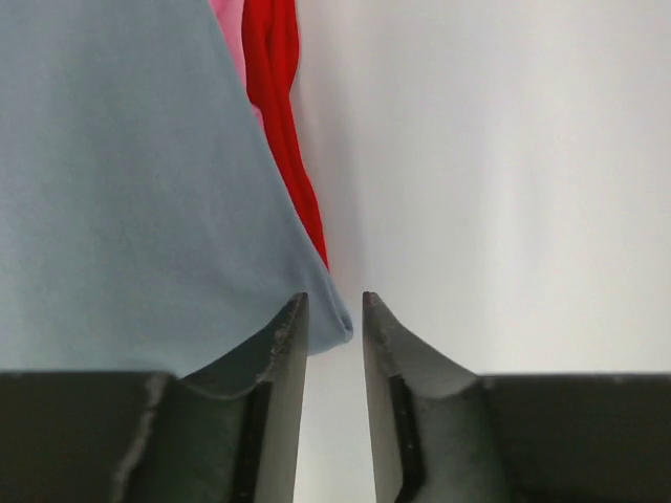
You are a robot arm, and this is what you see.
**Question:** For pixel 350,484 and pixel 534,368, which is farther from the camera?
**Answer:** Pixel 350,484 lies farther out.

**Question:** How far apart, point to point, are pixel 534,368 and pixel 29,242?
**Answer:** Just about 22.0 cm.

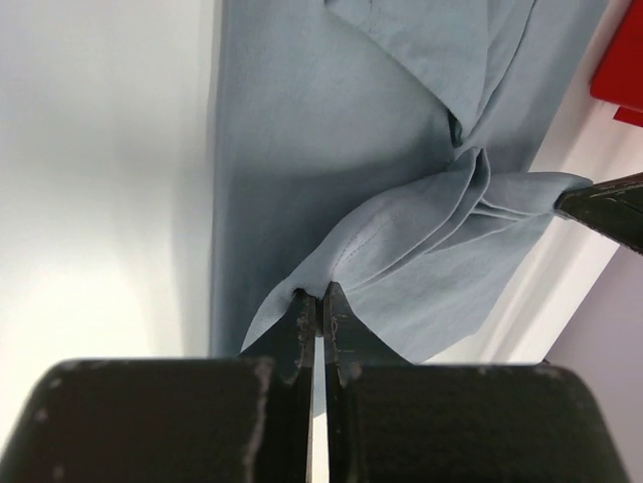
**Question:** For pixel 269,168 and pixel 583,106, which is farther from the camera?
**Answer:** Pixel 583,106 lies farther out.

**Question:** How far apart, point to point, are pixel 264,452 and pixel 207,99?
**Answer:** Just about 13.1 cm.

